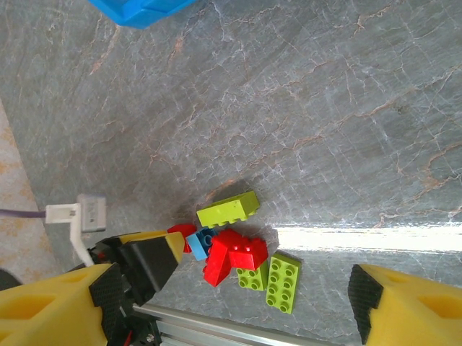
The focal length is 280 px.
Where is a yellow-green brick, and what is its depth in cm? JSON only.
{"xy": [236, 208], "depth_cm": 29.0}
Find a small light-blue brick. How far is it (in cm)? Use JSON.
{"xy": [199, 243], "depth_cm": 33.0}
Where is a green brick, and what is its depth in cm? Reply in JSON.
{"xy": [284, 268], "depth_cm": 30.1}
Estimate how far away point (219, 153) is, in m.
0.325
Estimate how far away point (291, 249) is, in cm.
30.2
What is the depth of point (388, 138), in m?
0.228
